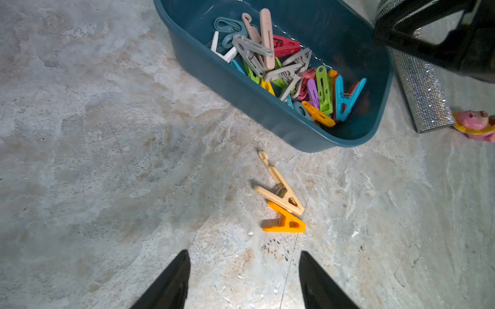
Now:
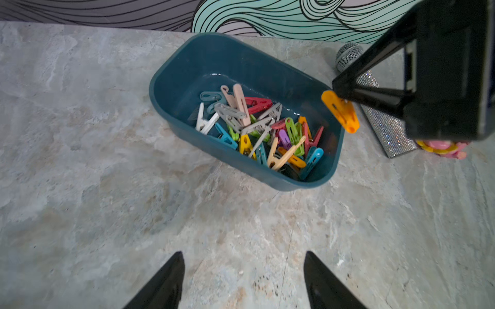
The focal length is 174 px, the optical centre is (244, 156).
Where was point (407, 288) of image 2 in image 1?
[416, 264]
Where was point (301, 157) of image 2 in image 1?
[329, 115]
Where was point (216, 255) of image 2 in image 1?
[224, 212]
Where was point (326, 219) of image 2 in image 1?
[346, 188]
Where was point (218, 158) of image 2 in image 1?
[232, 103]
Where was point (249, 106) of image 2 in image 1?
[274, 45]
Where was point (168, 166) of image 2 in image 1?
[171, 105]
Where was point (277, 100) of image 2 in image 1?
[306, 44]
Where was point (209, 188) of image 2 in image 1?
[219, 138]
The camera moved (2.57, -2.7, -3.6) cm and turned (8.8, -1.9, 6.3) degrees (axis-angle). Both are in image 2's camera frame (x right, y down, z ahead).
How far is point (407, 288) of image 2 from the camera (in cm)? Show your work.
In image 1: (416, 264)
Lens distortion: small, but non-square pixels can throw off triangulation
Estimated depth ≈ 22.9 cm
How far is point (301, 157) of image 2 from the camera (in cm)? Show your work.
In image 1: (329, 115)
Lens distortion: small
With the camera's turn undone = (329, 115) rotated by (-8.8, 1.9, -6.3) degrees = (330, 133)
Parallax in x = 330 - 301 = 29 px
Pixels from centre = 330 - 244 = 86 px
Depth = (focal length × move right - pixels from centre × move ahead) / parallax = (174 × 2.57 - 86 × (-3.6)) / 29 = (447.18 - (-309.6)) / 29 = 756.78 / 29 = 26.1 cm
